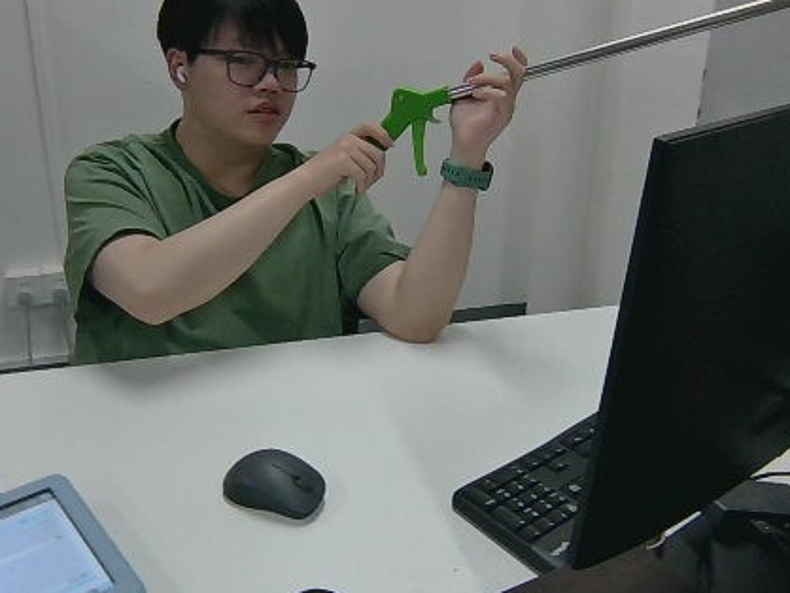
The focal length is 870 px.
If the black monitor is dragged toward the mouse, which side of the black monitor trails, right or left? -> right
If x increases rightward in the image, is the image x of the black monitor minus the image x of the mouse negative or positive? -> positive
